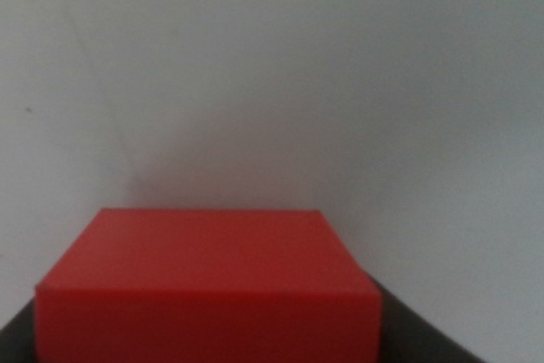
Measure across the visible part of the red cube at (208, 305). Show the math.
Real size ≈ 5.5 cm
Edge pixels: (35, 305), (381, 305)
Size in pixels = 381 - 35 = 346 px
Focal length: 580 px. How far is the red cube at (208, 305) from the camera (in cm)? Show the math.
Depth = focal length × real size / size in pixels = 580 × 5.5 / 346 = 9.2 cm
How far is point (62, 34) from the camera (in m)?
0.136
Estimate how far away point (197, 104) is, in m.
0.139
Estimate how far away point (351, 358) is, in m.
0.093
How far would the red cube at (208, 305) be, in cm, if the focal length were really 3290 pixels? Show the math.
Depth = focal length × real size / size in pixels = 3290 × 5.5 / 346 = 52.3 cm
